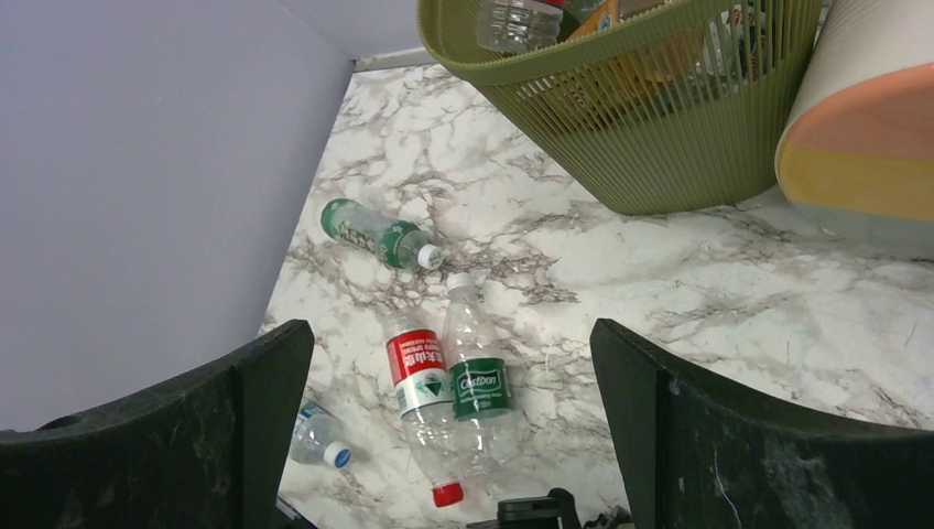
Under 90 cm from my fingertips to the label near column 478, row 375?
Yes

